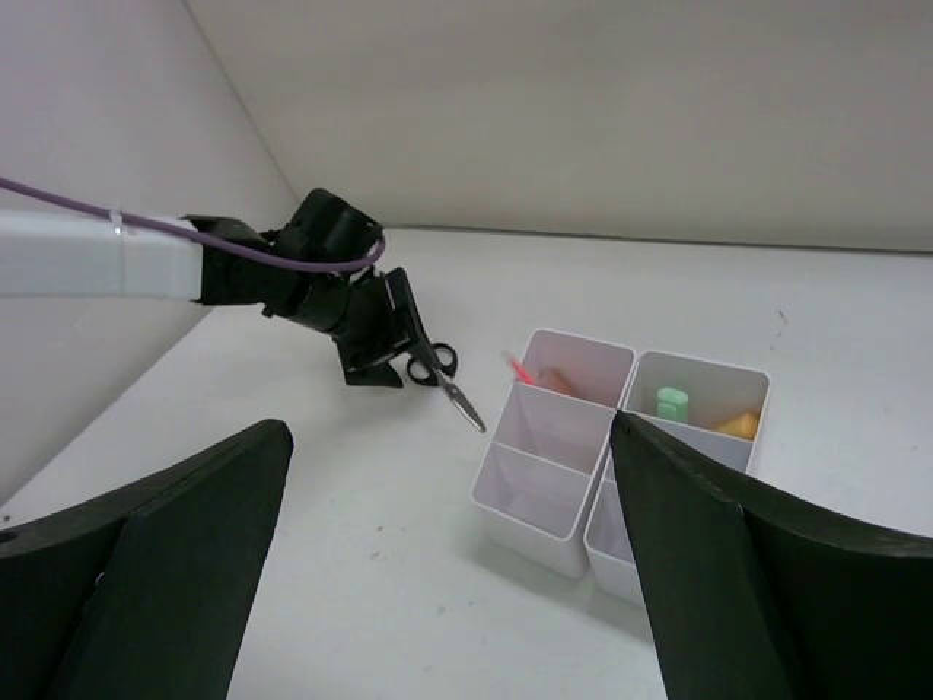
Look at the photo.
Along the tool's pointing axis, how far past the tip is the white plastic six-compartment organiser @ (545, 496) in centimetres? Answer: 14.4 centimeters.
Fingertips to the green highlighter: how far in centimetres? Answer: 32.3 centimeters.
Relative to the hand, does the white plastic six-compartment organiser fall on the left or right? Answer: Right.
